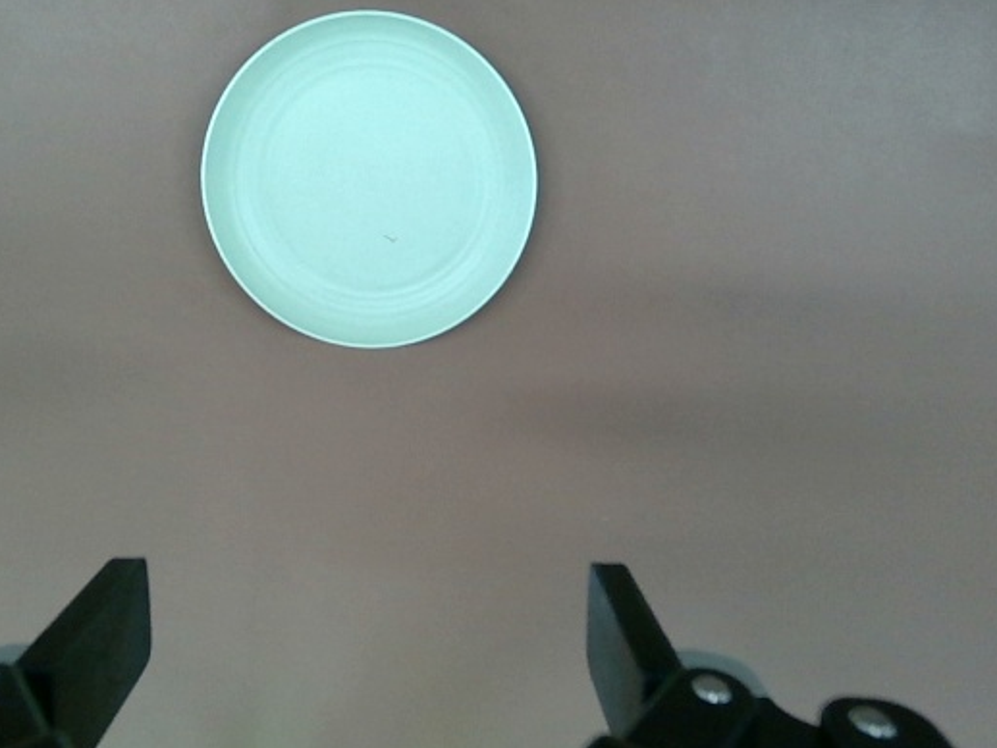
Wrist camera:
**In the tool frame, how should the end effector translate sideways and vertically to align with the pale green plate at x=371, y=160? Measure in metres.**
left 0.023, up 0.119

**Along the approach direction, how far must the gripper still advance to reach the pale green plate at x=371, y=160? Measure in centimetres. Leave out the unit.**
37.1

